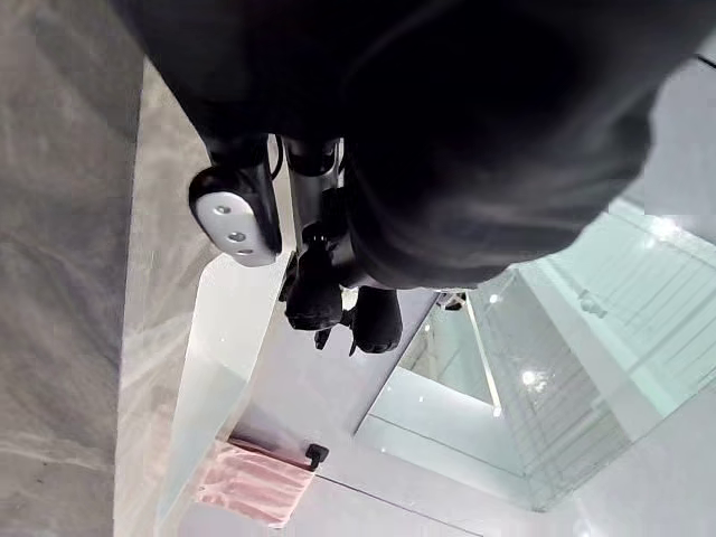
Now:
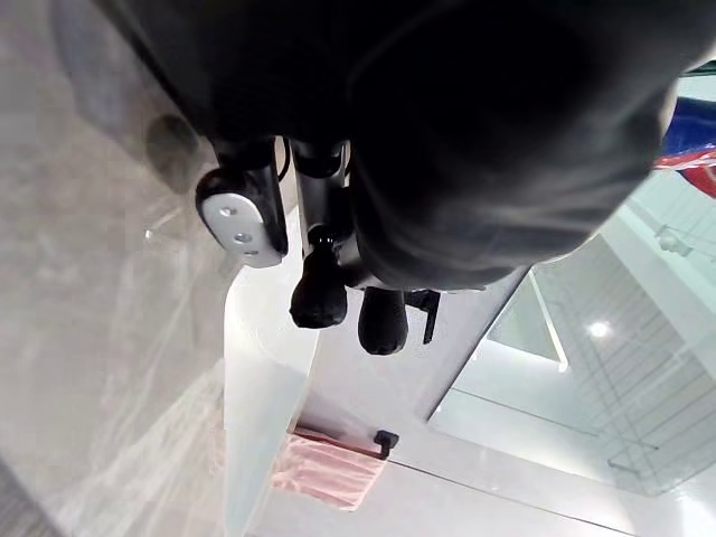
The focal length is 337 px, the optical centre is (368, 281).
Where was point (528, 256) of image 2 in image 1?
on the gripper
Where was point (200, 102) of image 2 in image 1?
on the gripper
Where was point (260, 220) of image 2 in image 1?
on the gripper
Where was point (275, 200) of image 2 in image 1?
on the gripper
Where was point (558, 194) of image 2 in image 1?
on the gripper
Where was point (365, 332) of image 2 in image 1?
on the gripper
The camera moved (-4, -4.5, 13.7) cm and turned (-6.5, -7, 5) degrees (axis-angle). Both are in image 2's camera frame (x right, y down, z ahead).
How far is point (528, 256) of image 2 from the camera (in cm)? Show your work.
Same point in image 1: it moves with the camera, so can't triangulate
Estimated depth ≈ 7.4 cm
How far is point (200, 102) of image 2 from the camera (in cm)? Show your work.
Same point in image 1: it moves with the camera, so can't triangulate
Estimated depth ≈ 7.6 cm
